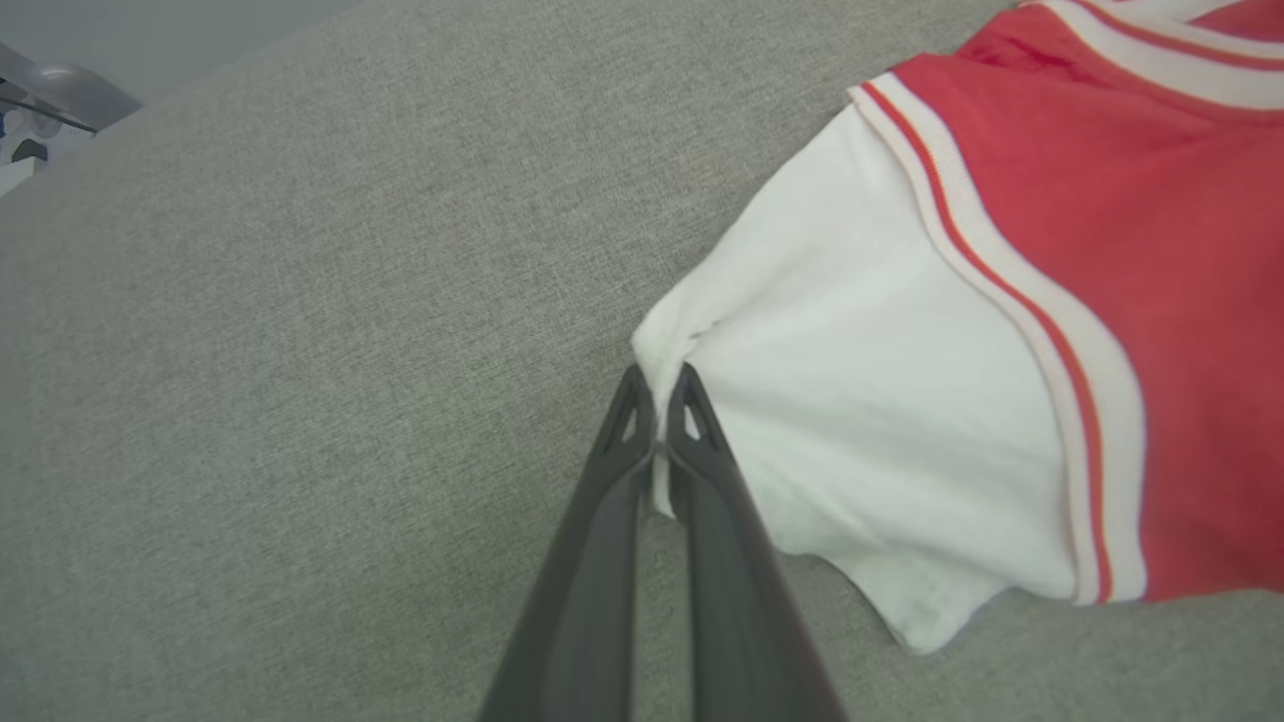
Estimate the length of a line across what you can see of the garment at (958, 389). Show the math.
Physical size ≈ 16.5 cm
Edges: (958, 50), (958, 628)
Size in the image = 628 − 50 = 578 px
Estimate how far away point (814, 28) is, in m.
0.161
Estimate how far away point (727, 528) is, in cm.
6.5
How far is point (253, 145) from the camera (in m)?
0.169
